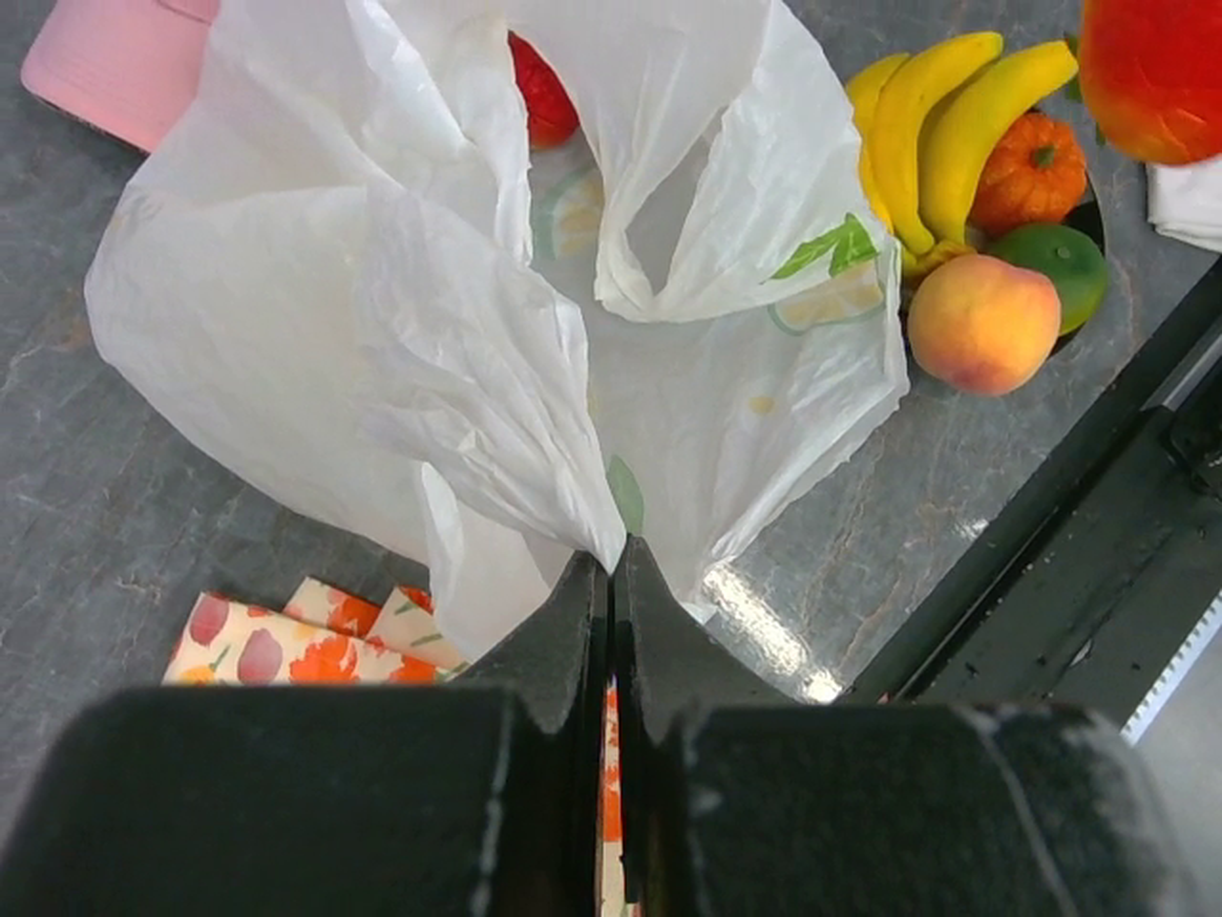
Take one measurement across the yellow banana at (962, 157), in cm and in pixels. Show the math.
Actual size ≈ 12.8 cm
Endpoints: (923, 218), (1037, 46)
Size in the image = sqrt((1037 - 923)^2 + (218 - 46)^2) = 206 px
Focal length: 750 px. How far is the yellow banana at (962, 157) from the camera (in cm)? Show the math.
Distance from the camera = focal length * actual size / size in the image = 750 * 12.8 / 206 = 46.6 cm
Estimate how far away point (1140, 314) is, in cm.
54.2
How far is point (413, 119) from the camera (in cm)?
28.7
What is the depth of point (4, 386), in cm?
38.2
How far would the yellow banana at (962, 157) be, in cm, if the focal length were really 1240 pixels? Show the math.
Distance from the camera = focal length * actual size / size in the image = 1240 * 12.8 / 206 = 77.0 cm
